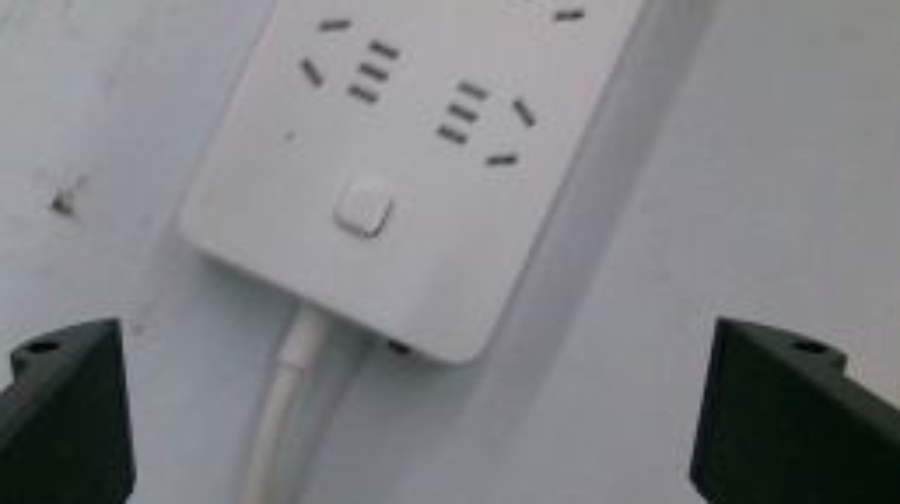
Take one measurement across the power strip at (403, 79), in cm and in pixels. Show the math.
Actual size ≈ 8.7 cm
Endpoints: (270, 17), (572, 157)
Size in pixels = √((572 − 270)² + (157 − 17)²) = 333 px
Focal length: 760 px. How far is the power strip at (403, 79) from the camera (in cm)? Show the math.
Distance from the camera = focal length × actual size / size in pixels = 760 × 8.7 / 333 = 19.9 cm
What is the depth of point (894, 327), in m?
0.221
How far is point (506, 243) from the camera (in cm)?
19.4
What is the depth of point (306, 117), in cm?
19.6
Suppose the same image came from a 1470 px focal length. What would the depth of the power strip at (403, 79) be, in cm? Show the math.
Distance from the camera = focal length × actual size / size in pixels = 1470 × 8.7 / 333 = 38.4 cm
